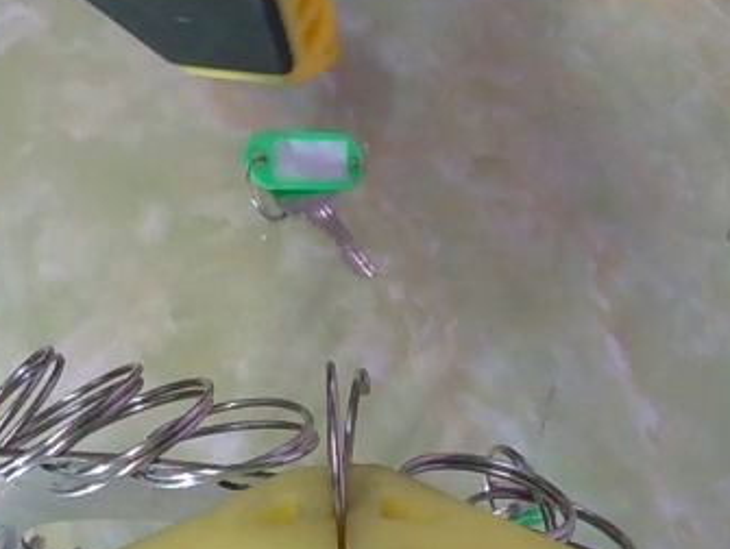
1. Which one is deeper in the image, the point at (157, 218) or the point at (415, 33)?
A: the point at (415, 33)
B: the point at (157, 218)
A
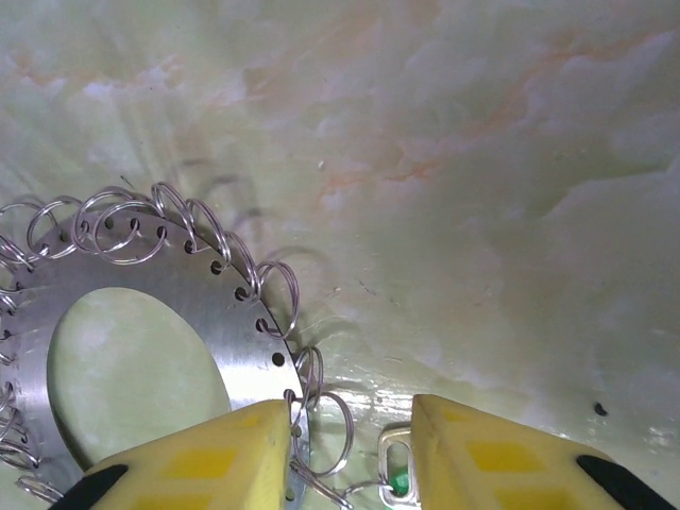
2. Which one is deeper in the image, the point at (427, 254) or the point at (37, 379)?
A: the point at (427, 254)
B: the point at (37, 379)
B
